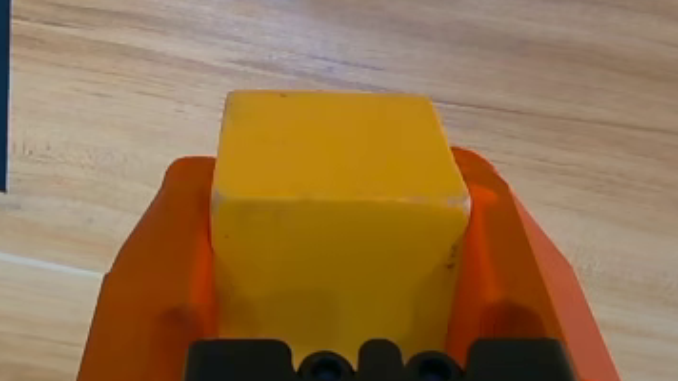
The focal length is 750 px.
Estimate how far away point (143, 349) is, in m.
0.10
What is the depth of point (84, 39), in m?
0.24
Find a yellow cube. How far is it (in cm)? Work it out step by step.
Location: (339, 200)
Endpoints: (212, 226), (463, 226)
Size in pixels = 463 - 212 = 251 px
True size ≈ 4.0 cm
Depth = focal length * true size / size in pixels = 750 * 4.0 / 251 = 12.0 cm
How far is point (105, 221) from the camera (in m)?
0.28
